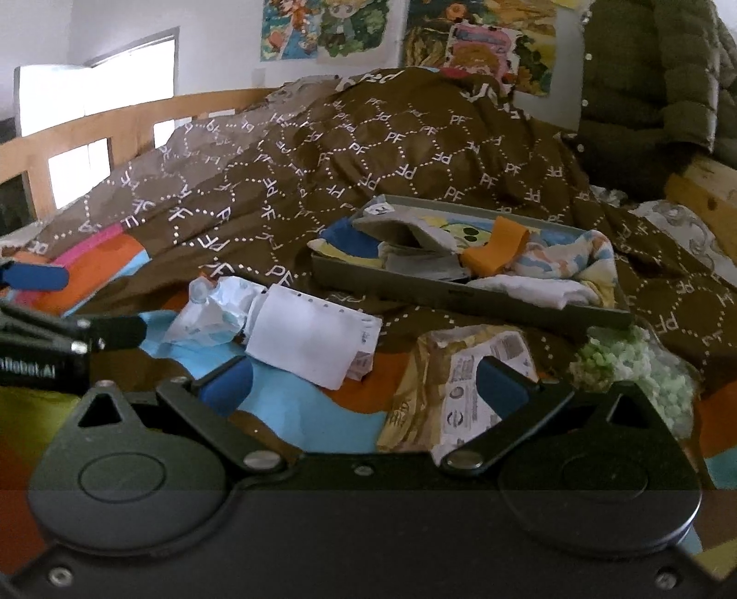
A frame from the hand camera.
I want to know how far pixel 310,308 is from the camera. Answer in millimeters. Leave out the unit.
323
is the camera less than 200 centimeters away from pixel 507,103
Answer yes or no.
Yes
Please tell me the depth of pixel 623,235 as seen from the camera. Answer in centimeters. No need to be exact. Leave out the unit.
58
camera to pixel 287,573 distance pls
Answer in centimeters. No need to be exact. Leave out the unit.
4
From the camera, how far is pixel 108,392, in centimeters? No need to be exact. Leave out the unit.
7
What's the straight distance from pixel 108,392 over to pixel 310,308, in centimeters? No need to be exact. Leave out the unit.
26
